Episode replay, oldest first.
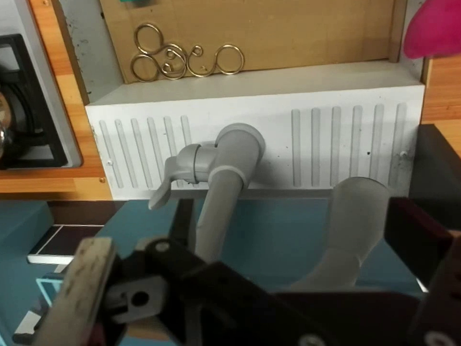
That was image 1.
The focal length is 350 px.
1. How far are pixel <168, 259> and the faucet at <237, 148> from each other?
about 0.225 metres
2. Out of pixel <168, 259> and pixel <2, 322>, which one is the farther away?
pixel <2, 322>
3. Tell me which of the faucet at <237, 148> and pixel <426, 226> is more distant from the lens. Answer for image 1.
the faucet at <237, 148>
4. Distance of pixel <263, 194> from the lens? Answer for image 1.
about 0.385 metres
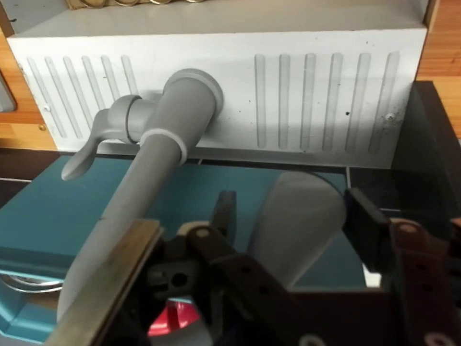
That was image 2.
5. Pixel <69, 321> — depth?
about 0.082 metres
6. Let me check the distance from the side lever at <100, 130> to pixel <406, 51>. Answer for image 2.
about 0.226 metres
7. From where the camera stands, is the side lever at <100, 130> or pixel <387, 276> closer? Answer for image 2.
pixel <387, 276>
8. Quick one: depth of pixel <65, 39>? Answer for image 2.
about 0.294 metres
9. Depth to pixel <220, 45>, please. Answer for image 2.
about 0.270 metres
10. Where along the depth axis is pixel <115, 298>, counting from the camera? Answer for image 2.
about 0.088 metres
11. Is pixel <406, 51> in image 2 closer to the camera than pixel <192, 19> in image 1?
yes
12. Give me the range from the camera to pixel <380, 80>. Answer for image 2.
about 0.261 metres
